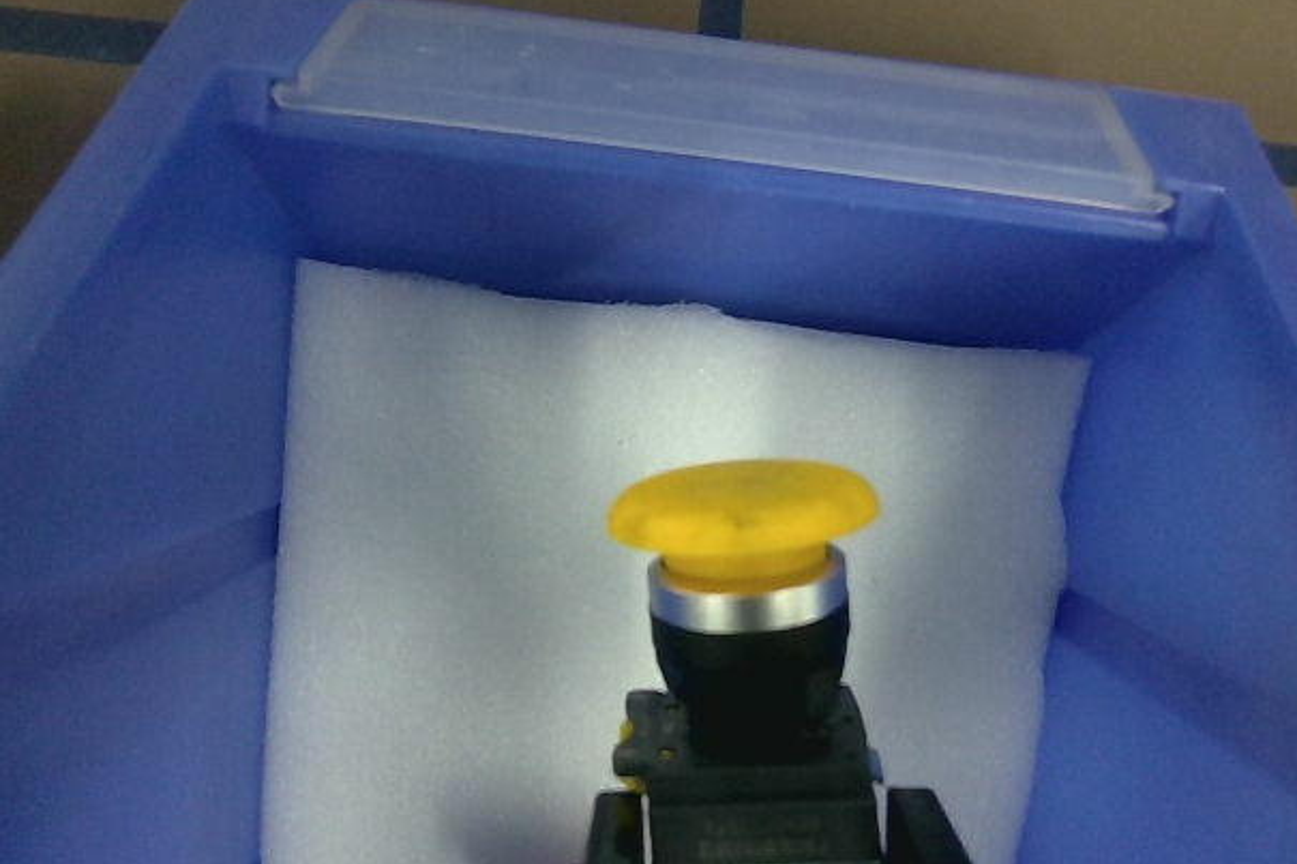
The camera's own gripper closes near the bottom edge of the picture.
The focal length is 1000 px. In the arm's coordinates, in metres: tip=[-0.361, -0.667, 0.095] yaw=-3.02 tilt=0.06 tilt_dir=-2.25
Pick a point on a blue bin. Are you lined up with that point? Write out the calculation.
Blue bin: at (1203, 783)
Spot straight below the gripper: (763, 847)
Offset right in the picture ≈ 0.076 m
Offset up in the picture ≈ 0.005 m
Picture right, in the arm's axes = (cos(yaw), sin(yaw)) = (cos(-3.02), sin(-3.02)) = (-0.993, -0.121)
Picture up, in the arm's axes = (-sin(yaw), cos(yaw)) = (0.121, -0.993)
Move = offset right × picture right + offset up × picture up = 0.076 × (-0.993, -0.121) + 0.005 × (0.121, -0.993) = (-0.075, -0.014) m
Target = tip + move = (-0.361, -0.667) + (-0.075, -0.014) = (-0.436, -0.681) m
Distance to move = √((-0.075)² + (-0.014)²) = 0.076 m
Lined up (within 0.02 m)? 0.076 ≥ 0.02, so no
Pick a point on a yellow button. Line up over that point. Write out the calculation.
Yellow button: at (736, 526)
Spot straight below the gripper: (763, 847)
Offset right in the picture ≈ -0.004 m
Offset up in the picture ≈ 0.054 m
Picture right, in the arm's axes = (cos(yaw), sin(yaw)) = (cos(-3.02), sin(-3.02)) = (-0.993, -0.121)
Picture up, in the arm's axes = (-sin(yaw), cos(yaw)) = (0.121, -0.993)
Move = offset right × picture right + offset up × picture up = -0.004 × (-0.993, -0.121) + 0.054 × (0.121, -0.993) = (0.011, -0.053) m
Target = tip + move = (-0.361, -0.667) + (0.011, -0.053) = (-0.350, -0.720) m
Distance to move = √(0.011² + (-0.053)²) = 0.054 m
Lined up before the move (within 0.02 m)? 0.054 ≥ 0.02, so no
